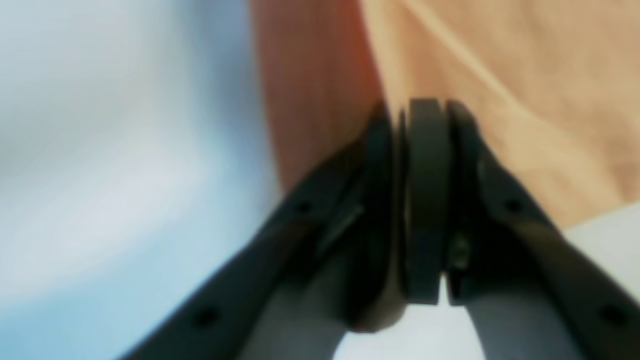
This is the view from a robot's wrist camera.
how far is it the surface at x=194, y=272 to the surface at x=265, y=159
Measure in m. 0.029m
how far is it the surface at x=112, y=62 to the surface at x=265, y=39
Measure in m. 0.032m
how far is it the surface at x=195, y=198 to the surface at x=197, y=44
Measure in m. 0.035m
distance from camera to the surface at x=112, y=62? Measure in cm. 11.2cm
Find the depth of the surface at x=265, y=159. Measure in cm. 11.5cm
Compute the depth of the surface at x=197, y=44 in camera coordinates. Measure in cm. 11.4cm
